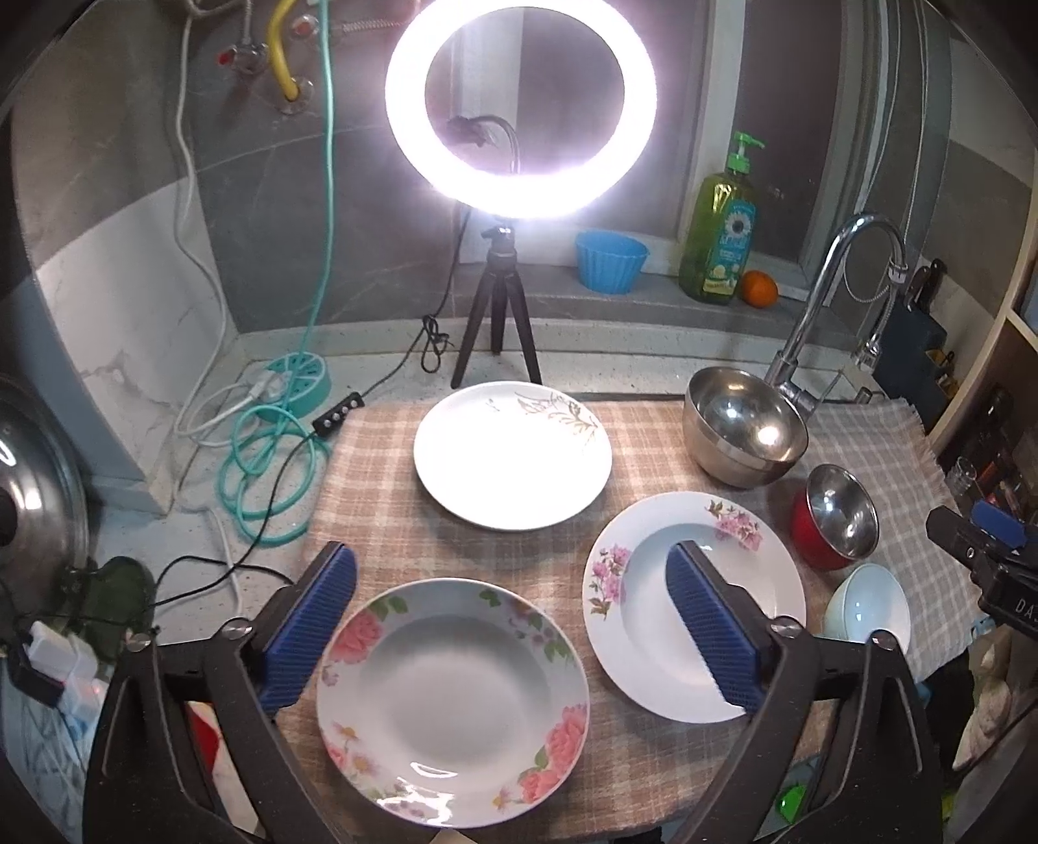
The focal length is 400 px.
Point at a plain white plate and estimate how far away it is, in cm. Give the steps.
Position in the image: (513, 455)
Edges: (413, 456), (612, 456)
Size in the image = 612 - 413 = 199 px
Actual size ~ 18.1 cm
Distance = focal length * actual size / size in the image = 400 * 18.1 / 199 = 36.4 cm
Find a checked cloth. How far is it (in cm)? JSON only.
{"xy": [377, 455], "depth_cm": 38.4}
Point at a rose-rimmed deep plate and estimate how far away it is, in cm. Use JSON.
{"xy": [453, 702], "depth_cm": 23.0}
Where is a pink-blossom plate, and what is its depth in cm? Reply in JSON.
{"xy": [656, 624], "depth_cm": 27.2}
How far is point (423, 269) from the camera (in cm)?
49.2
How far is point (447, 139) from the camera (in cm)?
31.8
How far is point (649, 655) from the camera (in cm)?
25.1
